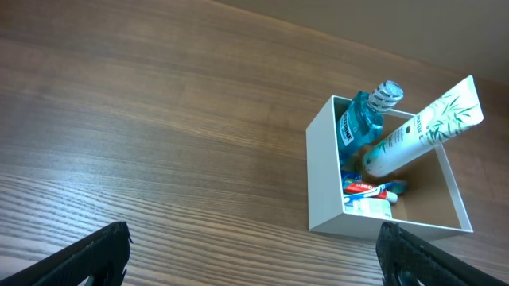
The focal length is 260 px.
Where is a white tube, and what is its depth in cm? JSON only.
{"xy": [453, 114], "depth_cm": 29.3}
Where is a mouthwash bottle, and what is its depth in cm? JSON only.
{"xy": [359, 126], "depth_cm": 35.6}
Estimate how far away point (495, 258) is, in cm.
43.8
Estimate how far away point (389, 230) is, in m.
0.088
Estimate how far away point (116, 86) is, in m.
0.433
